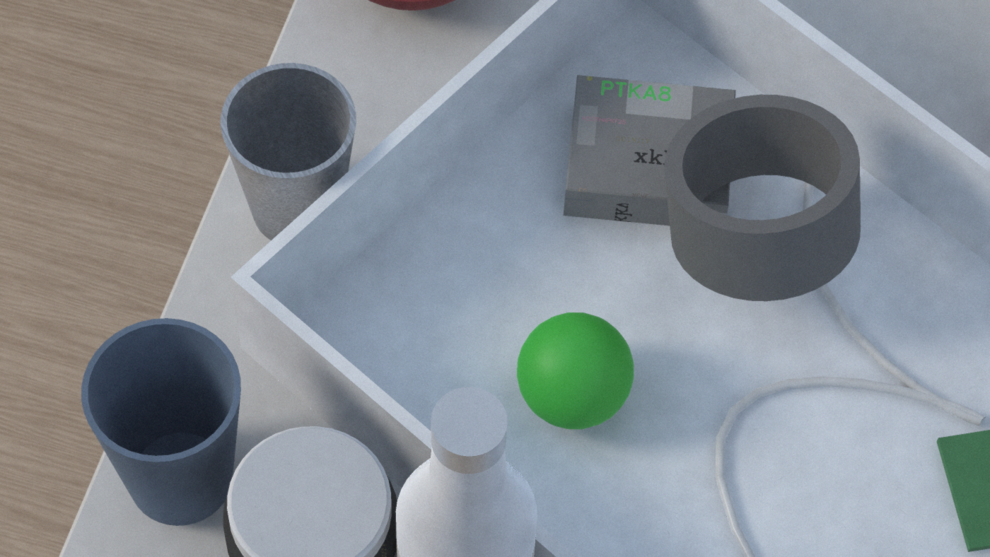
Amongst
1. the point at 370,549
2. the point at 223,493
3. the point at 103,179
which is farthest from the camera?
the point at 103,179

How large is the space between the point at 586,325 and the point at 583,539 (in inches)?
4.05

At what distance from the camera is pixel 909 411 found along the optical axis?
1.25 m

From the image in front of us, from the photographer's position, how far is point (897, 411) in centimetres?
124.9

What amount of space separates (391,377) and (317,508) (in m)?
0.16

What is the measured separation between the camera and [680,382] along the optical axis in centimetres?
125.5

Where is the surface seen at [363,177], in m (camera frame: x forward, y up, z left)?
(1.226, 0.049, 0.064)

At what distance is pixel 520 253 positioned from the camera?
128.7 cm

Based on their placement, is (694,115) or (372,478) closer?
(372,478)

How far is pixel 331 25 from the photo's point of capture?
1.35m

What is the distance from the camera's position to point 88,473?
6.302ft

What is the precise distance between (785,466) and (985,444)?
0.323 ft

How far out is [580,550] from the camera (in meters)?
1.21

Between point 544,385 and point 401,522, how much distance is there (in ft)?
0.52

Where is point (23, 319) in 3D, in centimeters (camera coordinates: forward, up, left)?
(198.1, -3.2, 36.9)

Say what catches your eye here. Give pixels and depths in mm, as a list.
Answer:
- box (630, 147): 1286 mm
- bottle (467, 487): 1011 mm

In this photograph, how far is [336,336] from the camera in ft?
4.14

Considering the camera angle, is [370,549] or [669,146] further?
[669,146]
